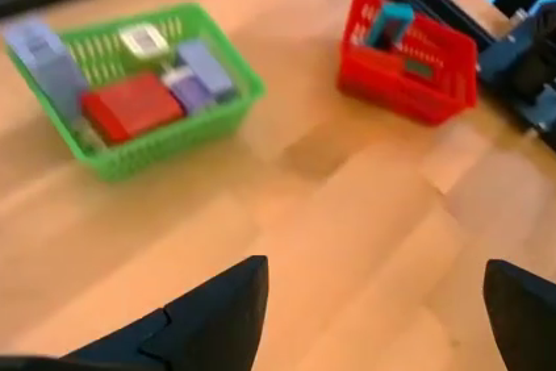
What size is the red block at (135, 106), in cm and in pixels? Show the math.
True size ≈ 6.0 cm
Endpoints: (91, 121), (173, 94)
Size in the image = √((173 − 91)² + (121 − 94)²) = 86 px
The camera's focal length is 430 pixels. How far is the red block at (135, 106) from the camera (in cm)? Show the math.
Distance from the camera = focal length × true size ÷ size in the image = 430 × 6.0 ÷ 86 = 30.0 cm
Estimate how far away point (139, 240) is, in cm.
31.9
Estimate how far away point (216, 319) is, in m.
0.073
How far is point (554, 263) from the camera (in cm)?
45.2
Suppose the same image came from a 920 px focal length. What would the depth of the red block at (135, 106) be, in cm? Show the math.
Distance from the camera = focal length × true size ÷ size in the image = 920 × 6.0 ÷ 86 = 64.2 cm
